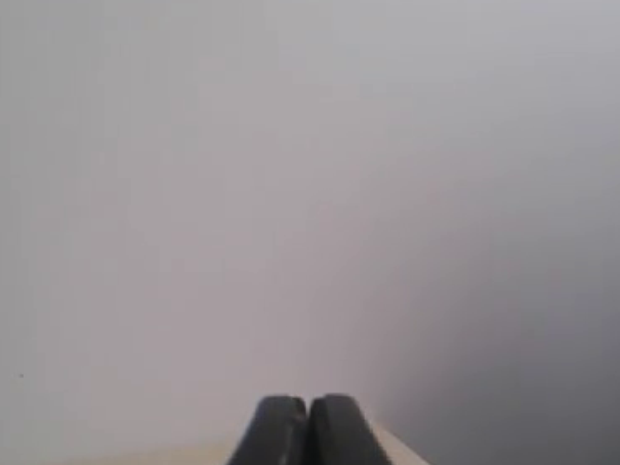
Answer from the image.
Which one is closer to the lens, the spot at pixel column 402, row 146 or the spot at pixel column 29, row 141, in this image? The spot at pixel column 29, row 141, I think.
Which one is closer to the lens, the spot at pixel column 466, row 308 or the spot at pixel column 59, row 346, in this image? The spot at pixel column 59, row 346, I think.
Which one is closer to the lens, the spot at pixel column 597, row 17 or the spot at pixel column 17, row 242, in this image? The spot at pixel column 17, row 242, I think.
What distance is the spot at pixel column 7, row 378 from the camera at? I'd estimate 67.3 cm.
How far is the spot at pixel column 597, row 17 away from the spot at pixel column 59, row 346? Best guess: 57.2 cm.
